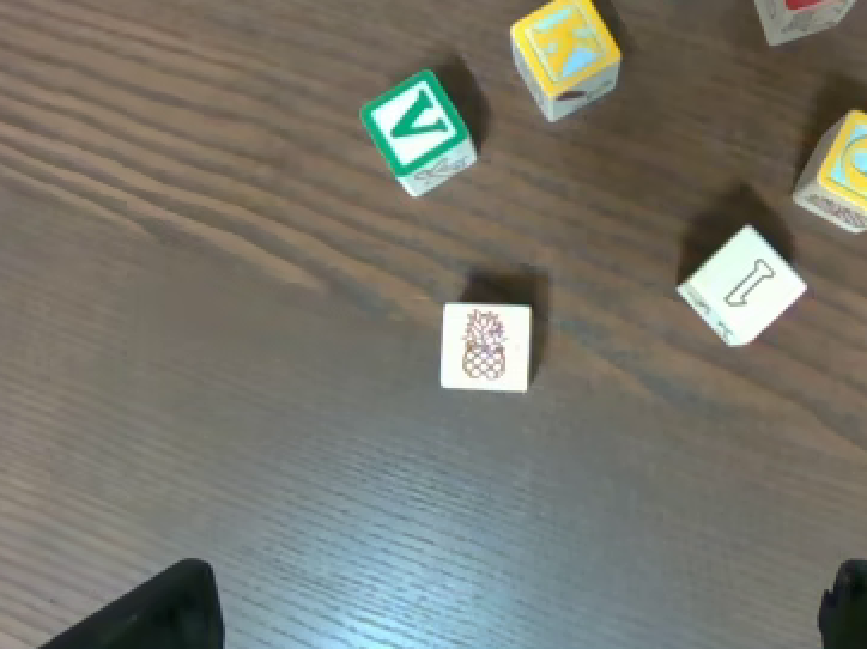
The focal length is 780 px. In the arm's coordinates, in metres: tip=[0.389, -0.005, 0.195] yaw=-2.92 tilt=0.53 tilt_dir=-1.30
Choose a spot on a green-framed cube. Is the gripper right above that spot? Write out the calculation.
Green-framed cube: pixel (410, 118)
Spot straight below the gripper: (527, 458)
Error right in the image ≈ -0.042 m
Error up in the image ≈ 0.121 m
Image right, in the arm's axes = (cos(yaw), sin(yaw)) = (cos(-2.92), sin(-2.92)) = (-0.976, -0.220)
Image up, in the arm's axes = (-sin(yaw), cos(yaw)) = (0.220, -0.976)
Move = error right × image right + error up × image up = -0.042 × (-0.976, -0.220) + 0.121 × (0.220, -0.976) = (0.068, -0.109) m
New position = tip + move = (0.389, -0.005) + (0.068, -0.109) = (0.457, -0.114) m
Distance to move = √(0.068² + (-0.109)²) = 0.128 m
Lined up (within 0.02 m)? 0.128 ≥ 0.02, so no
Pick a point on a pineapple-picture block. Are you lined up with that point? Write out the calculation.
Pineapple-picture block: pixel (487, 329)
Spot straight below the gripper: (527, 458)
Error right in the image ≈ -0.015 m
Error up in the image ≈ 0.046 m
Image right, in the arm's axes = (cos(yaw), sin(yaw)) = (cos(-2.92), sin(-2.92)) = (-0.976, -0.220)
Image up, in the arm's axes = (-sin(yaw), cos(yaw)) = (0.220, -0.976)
Move = error right × image right + error up × image up = -0.015 × (-0.976, -0.220) + 0.046 × (0.220, -0.976) = (0.025, -0.042) m
New position = tip + move = (0.389, -0.005) + (0.025, -0.042) = (0.414, -0.047) m
Distance to move = √(0.025² + (-0.042)²) = 0.049 m
Lined up (within 0.02 m)? 0.049 ≥ 0.02, so no
